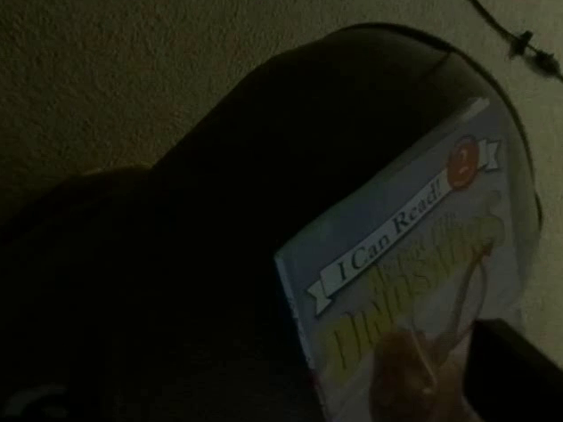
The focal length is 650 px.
Say the depth of the surface at <10, 55>. [centimeters] Answer in a sentence.
Seen from the camera, the surface at <10, 55> lies at a depth of 86.9 cm.
I'm wondering how far the surface at <502, 1> is from the surface at <316, 222>. [centimeters] Answer in a sentence.
The distance separating the surface at <316, 222> and the surface at <502, 1> is roughly 142.1 cm.
Where along the depth axis is the book @ <415, 315>, counting from the camera, in centimeters? Answer in a sentence.
Along the camera's viewing axis, the book @ <415, 315> is 33.4 cm out.
From where the camera sits, does the surface at <452, 365> lie nearer than the surface at <428, 28>?
yes
Could you check if the surface at <502, 1> is closer to the camera than 70 cm?
no
How far does the camera sit from the surface at <316, 222>, in centimeters? Answer in a sentence.
In camera coordinates, the surface at <316, 222> has a depth of 27.9 cm.
distance camera the surface at <150, 414>
[centimeters] Answer in a sentence.
The surface at <150, 414> has a depth from the camera of 27.5 cm.
